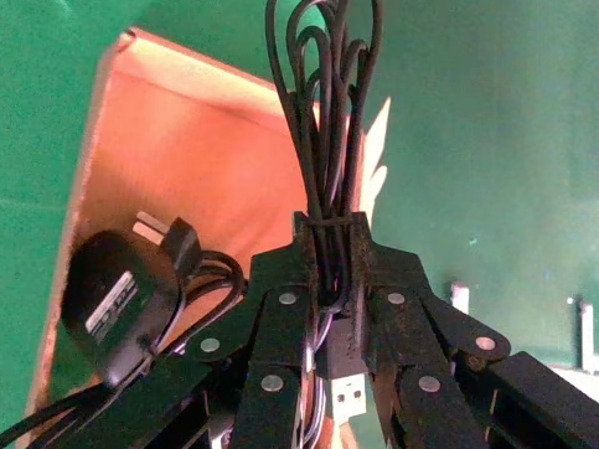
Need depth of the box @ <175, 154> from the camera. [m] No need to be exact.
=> 0.34 m
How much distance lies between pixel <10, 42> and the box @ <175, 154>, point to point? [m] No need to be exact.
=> 0.11 m
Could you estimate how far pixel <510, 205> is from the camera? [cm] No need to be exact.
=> 160 cm
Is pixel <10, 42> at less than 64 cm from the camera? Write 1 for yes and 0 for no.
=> 1
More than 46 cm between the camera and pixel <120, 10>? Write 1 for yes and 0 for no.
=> 0
